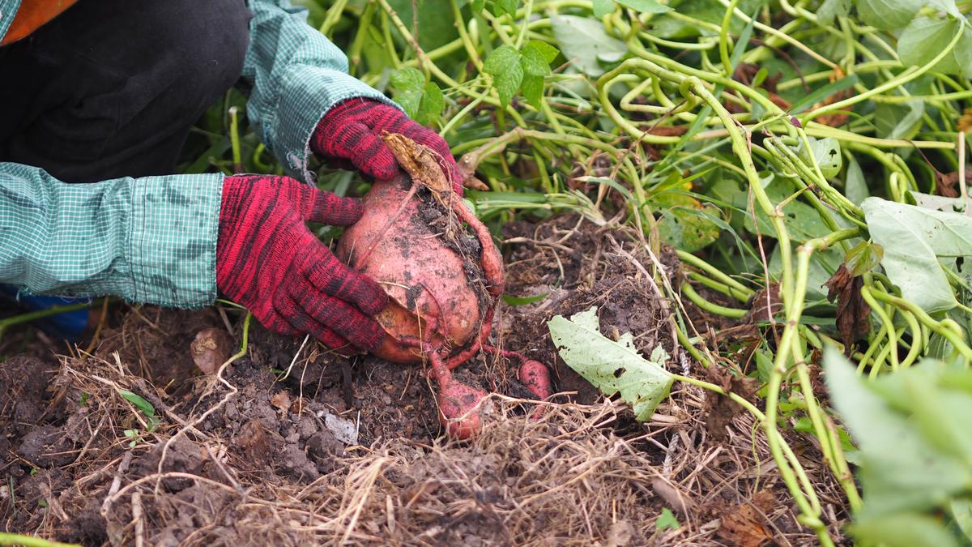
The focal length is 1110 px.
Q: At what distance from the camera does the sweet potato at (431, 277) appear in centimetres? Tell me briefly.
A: The depth of the sweet potato at (431, 277) is 88.7 cm.
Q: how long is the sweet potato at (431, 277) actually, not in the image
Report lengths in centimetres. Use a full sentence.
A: In the real world, the longest dimension of the sweet potato at (431, 277) is about 24.9 cm.
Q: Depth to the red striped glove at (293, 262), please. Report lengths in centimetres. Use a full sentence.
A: The camera sees the red striped glove at (293, 262) at a depth of 87.8 cm.
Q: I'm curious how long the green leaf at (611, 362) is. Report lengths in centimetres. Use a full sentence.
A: The physical length of the green leaf at (611, 362) comes to roughly 10.7 cm.
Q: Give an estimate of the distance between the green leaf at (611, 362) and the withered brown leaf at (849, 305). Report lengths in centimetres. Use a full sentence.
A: The distance from the green leaf at (611, 362) to the withered brown leaf at (849, 305) is 19.5 cm.
